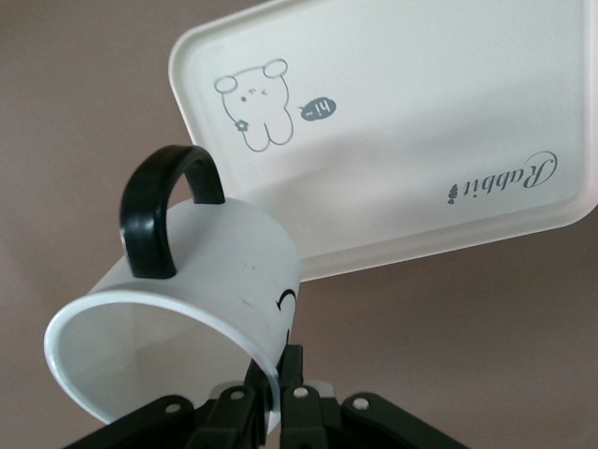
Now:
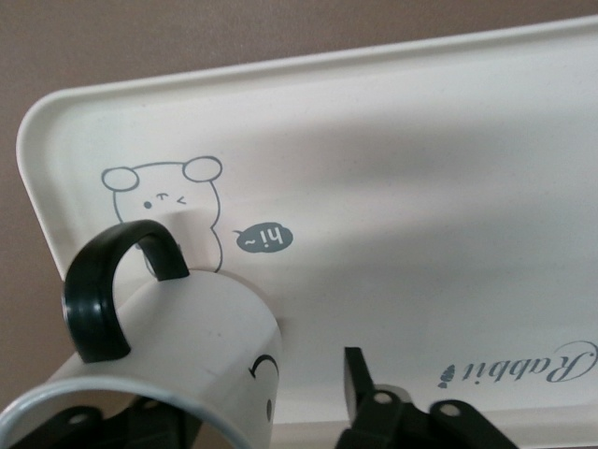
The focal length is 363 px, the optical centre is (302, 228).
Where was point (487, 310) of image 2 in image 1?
[472, 138]
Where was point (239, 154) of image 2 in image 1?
[297, 54]
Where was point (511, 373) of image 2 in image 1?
[497, 185]
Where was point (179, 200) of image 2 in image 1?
[263, 92]
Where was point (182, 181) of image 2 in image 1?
[263, 78]
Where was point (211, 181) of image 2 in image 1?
[281, 75]
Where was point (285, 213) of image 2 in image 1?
[329, 89]
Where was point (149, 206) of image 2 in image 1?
[245, 99]
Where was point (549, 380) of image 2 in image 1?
[526, 186]
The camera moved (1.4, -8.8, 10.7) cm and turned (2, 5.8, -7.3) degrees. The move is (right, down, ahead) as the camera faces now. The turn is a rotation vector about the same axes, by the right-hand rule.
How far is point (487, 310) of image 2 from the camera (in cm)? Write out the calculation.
Match in image 1: (472, 138)
Lens distortion: small
With the camera's turn undone = (472, 138) rotated by (-2, -5.8, 7.3) degrees = (437, 174)
Parallax in y = 174 − 310 = -136 px
Pixels from centre = 174 − 228 = -54 px
Depth = (focal length × move down − pixels from centre × move ahead) / parallax = (363 × (-8.8) − (-54) × 10.7) / (-136) = (-3194.4 − (-577.8)) / (-136) = -2616.6 / (-136) = 19.2 cm
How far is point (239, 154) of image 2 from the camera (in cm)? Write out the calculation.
Match in image 1: (297, 54)
Lens distortion: small
With the camera's turn undone = (297, 54) rotated by (-2, -5.8, 7.3) degrees = (282, 67)
Parallax in y = 67 − 154 = -87 px
Pixels from centre = 67 − 228 = -161 px
Depth = (focal length × move down − pixels from centre × move ahead) / parallax = (363 × (-8.8) − (-161) × 10.7) / (-87) = (-3194.4 − (-1722.7)) / (-87) = -1471.7 / (-87) = 16.9 cm
